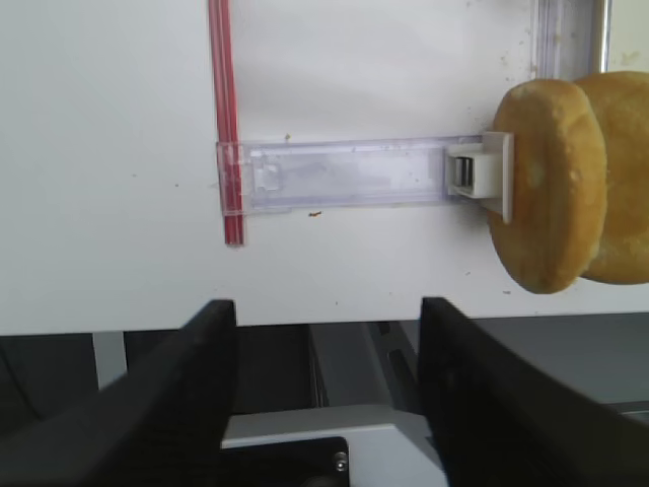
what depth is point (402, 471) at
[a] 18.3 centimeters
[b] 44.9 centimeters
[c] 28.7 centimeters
[c] 28.7 centimeters
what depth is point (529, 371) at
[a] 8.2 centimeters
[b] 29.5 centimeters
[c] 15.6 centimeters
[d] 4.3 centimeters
[a] 8.2 centimeters
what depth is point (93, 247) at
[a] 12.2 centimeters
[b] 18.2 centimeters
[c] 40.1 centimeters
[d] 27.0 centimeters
[d] 27.0 centimeters
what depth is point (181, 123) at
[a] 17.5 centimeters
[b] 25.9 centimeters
[b] 25.9 centimeters
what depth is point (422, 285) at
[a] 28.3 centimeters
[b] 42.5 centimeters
[a] 28.3 centimeters
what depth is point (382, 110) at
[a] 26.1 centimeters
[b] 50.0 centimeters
[a] 26.1 centimeters
